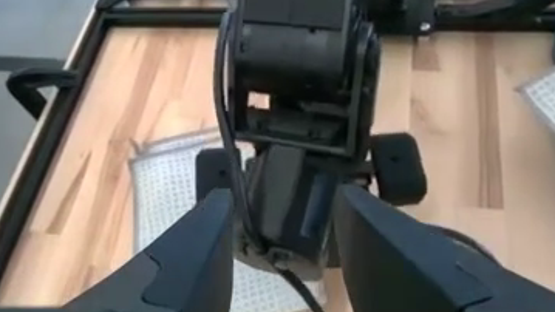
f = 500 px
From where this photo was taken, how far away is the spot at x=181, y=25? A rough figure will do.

Somewhere near 0.66 m.

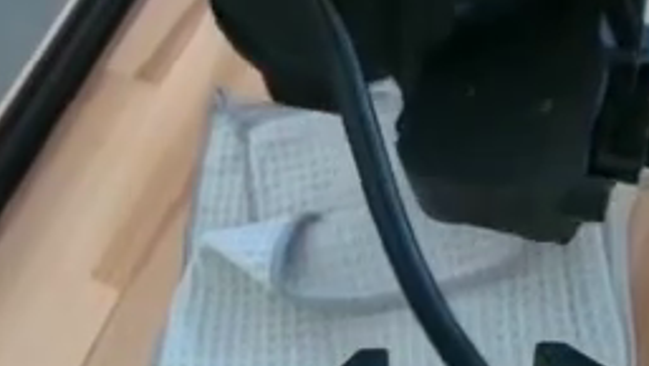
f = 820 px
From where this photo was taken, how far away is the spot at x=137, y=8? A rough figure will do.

Somewhere near 0.52 m.

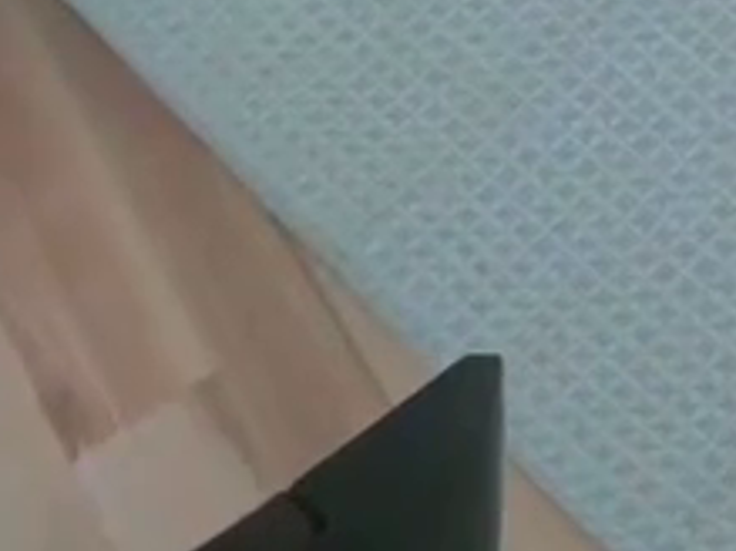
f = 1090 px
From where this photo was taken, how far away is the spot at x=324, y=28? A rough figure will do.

Somewhere near 0.31 m.

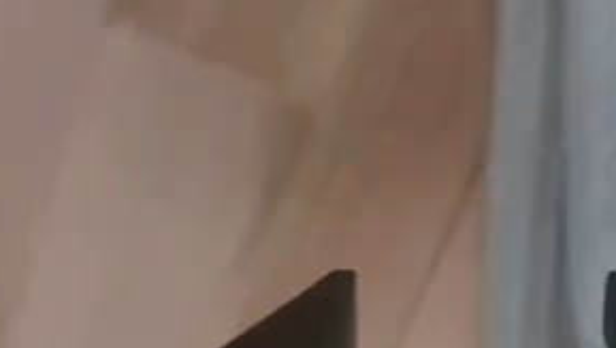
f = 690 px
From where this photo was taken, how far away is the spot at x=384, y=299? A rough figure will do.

Somewhere near 0.15 m.

